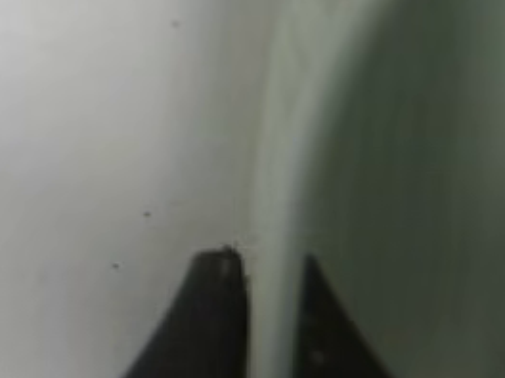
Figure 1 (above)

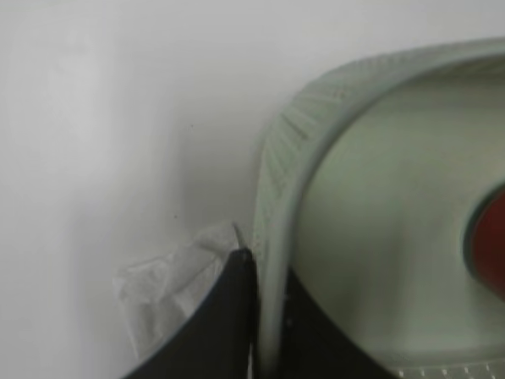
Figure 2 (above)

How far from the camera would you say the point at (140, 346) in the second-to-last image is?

approx. 178 mm

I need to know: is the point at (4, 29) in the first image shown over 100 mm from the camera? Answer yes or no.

yes

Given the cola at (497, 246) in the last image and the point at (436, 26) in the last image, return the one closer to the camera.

the cola at (497, 246) in the last image

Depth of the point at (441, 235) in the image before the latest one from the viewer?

approx. 171 mm

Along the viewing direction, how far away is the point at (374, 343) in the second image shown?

approx. 196 mm

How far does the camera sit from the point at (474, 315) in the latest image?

approx. 202 mm

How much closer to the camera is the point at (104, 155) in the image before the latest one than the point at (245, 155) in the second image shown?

45 mm

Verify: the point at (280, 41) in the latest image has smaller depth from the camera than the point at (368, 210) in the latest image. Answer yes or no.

no

